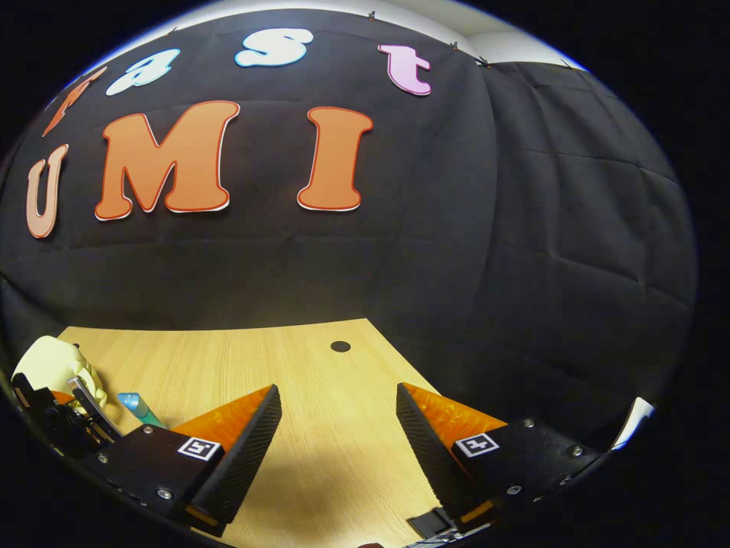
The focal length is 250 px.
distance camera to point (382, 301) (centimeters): 83.5
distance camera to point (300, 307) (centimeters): 70.4
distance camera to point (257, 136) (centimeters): 43.5
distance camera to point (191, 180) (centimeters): 40.6
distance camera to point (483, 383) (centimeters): 75.2
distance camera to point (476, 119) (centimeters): 56.6
